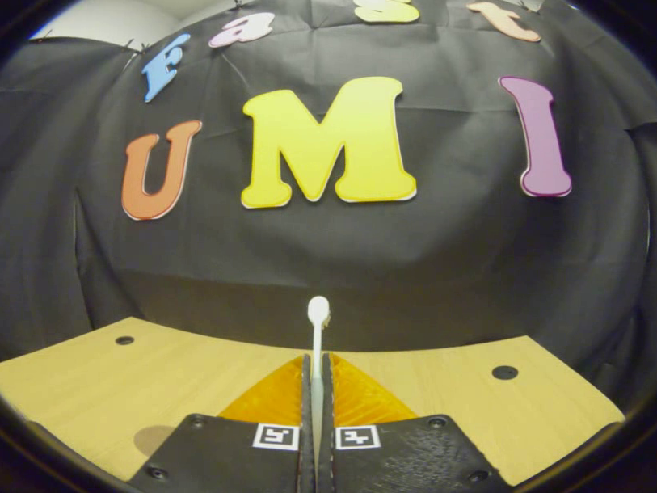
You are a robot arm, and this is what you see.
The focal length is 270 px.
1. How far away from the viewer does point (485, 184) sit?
40.8 cm
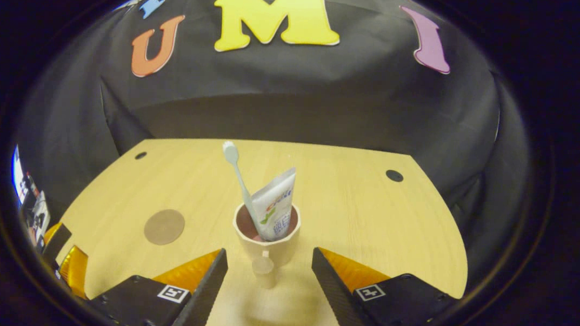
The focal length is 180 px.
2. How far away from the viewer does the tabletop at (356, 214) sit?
29.9 cm
